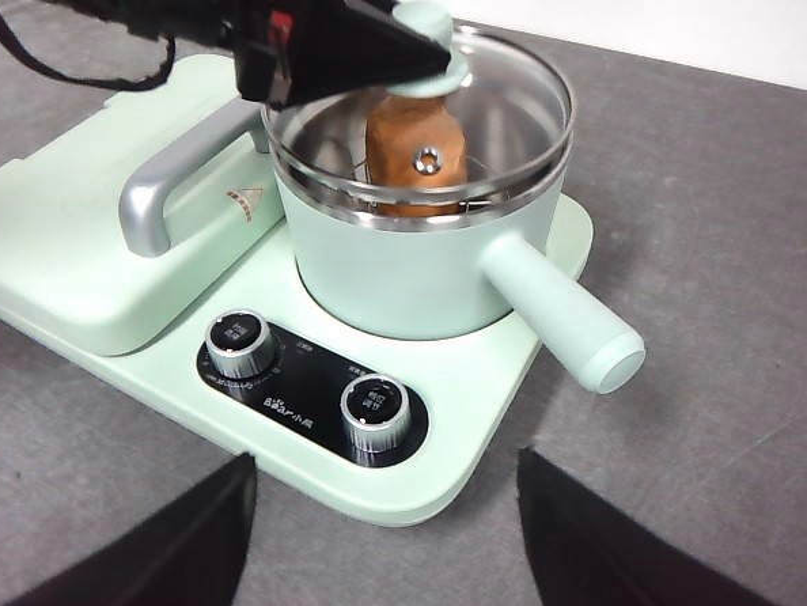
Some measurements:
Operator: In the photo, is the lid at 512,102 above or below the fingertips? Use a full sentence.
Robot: The lid at 512,102 appears above the fingertips in the photo.
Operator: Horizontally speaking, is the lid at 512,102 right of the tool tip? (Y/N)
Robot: Y
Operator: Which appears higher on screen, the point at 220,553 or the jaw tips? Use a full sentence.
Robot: In the image, the jaw tips appear higher than the point at 220,553.
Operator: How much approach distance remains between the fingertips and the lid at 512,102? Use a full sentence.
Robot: In the pointing direction, the distance still to close between the jaws and the lid at 512,102 is 26.1 cm.
